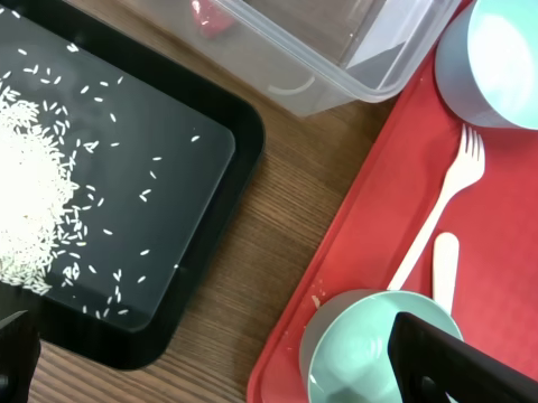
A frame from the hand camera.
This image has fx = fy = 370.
Prompt: Figure out whether the shallow black rectangular tray at (x=124, y=345) lies left or right of the hand.
Response: Left.

Prompt: How far ahead of the fingertips, along the gripper's axis, is the bowl at (x=346, y=369) (centimeters)? Roughly is fine.
Response: 13 cm.

Prompt: Should the end effector go left or right so it's aligned with the bowl at (x=346, y=369)?
Response: Right.

